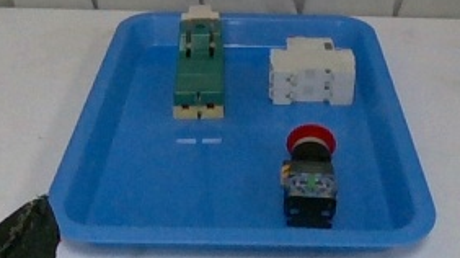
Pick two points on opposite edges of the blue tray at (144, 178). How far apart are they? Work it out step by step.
True size: about 25.9 cm
Opposite edges: (75, 128), (407, 133)
Size in the image = sqrt((407 - 75)^2 + (133 - 128)^2) = 332 px
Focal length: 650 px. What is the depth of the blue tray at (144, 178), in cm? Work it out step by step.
Depth = focal length * true size / size in the image = 650 * 25.9 / 332 = 50.7 cm
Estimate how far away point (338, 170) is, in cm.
51.8
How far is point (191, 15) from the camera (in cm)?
63.5
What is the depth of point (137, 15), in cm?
66.3
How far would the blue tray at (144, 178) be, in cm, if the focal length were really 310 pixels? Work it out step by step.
Depth = focal length * true size / size in the image = 310 * 25.9 / 332 = 24.2 cm
